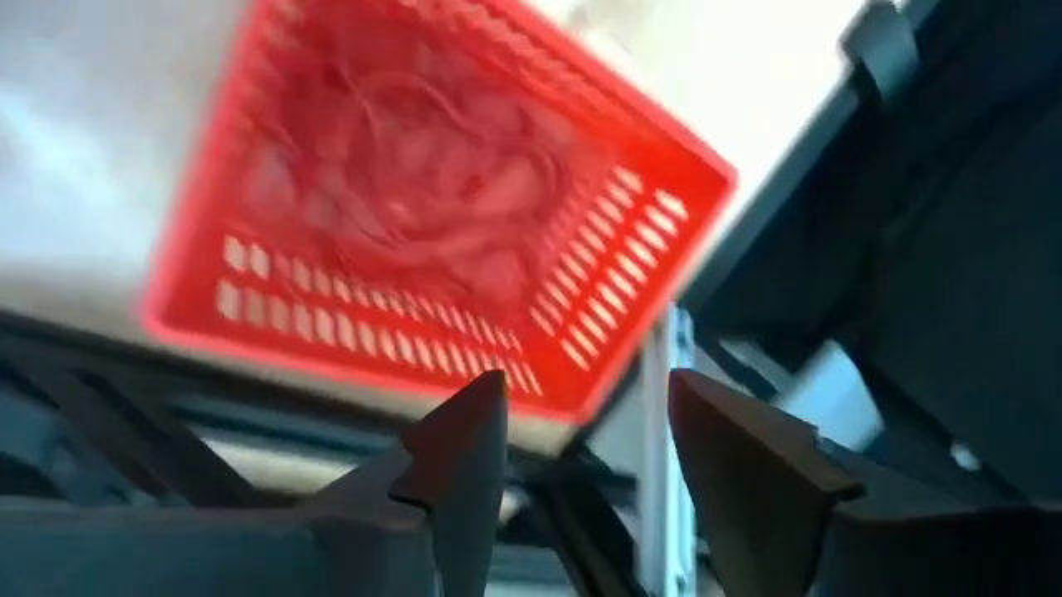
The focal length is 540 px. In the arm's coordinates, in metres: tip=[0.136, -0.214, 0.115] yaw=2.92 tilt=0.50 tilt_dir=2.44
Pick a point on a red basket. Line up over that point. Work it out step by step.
Red basket: pixel (452, 199)
Where the gripper would land: (423, 200)
Gap right in the image ≈ 0.011 m
Gap up in the image ≈ -0.002 m
Image right, in the arm's axes = (cos(yaw), sin(yaw)) = (cos(2.92), sin(2.92)) = (-0.976, 0.220)
Image up, in the arm's axes = (-sin(yaw), cos(yaw)) = (-0.220, -0.976)
Move = gap right × image right + gap up × image up = 0.011 × (-0.976, 0.220) + (-0.002) × (-0.220, -0.976) = (-0.010, 0.004) m
Target = tip + move = (0.136, -0.214) + (-0.010, 0.004) = (0.126, -0.210) m
Length of the move = √((-0.010)² + 0.004²) = 0.011 m
Lined up already (within 0.02 m)? 0.011 < 0.02, so yes
